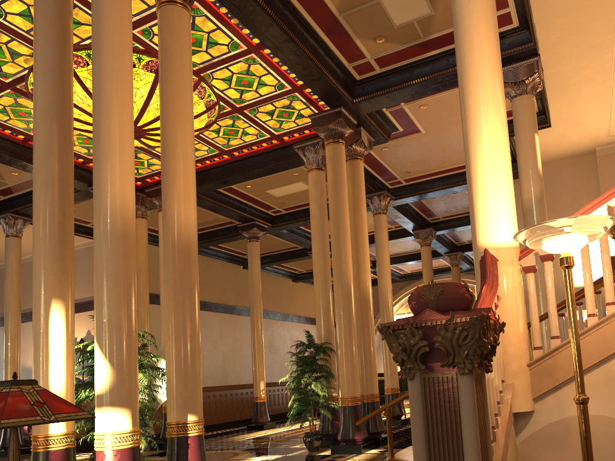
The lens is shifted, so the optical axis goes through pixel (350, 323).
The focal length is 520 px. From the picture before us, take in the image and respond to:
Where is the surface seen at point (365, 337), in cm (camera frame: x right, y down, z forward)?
(31, 25, 954)

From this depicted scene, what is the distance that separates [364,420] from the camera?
658cm

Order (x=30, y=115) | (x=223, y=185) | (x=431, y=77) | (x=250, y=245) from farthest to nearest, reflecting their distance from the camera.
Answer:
(x=250, y=245), (x=223, y=185), (x=30, y=115), (x=431, y=77)

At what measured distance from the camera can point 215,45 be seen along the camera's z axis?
761cm

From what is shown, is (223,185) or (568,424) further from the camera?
(223,185)

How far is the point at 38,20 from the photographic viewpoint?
5144 mm

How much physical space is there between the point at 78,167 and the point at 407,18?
7677mm

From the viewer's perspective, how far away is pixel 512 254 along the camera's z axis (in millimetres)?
3914

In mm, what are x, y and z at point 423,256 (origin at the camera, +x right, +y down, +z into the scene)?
(2417, -2200, 17017)

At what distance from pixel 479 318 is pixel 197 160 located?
417 inches

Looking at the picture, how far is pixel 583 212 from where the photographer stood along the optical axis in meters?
3.81

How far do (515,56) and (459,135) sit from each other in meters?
3.21

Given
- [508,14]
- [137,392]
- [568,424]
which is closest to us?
[568,424]

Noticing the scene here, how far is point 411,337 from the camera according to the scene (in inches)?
87.1

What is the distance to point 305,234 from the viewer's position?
17.3 meters

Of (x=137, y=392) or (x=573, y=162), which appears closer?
(x=137, y=392)

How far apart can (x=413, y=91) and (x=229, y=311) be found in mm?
12775

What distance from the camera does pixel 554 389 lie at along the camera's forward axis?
381cm

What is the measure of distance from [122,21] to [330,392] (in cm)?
667

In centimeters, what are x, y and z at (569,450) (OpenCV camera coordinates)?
(159, 91, 374)

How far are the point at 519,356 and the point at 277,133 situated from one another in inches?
322

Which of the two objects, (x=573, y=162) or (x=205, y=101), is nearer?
(x=205, y=101)

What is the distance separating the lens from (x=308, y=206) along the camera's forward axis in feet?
48.9
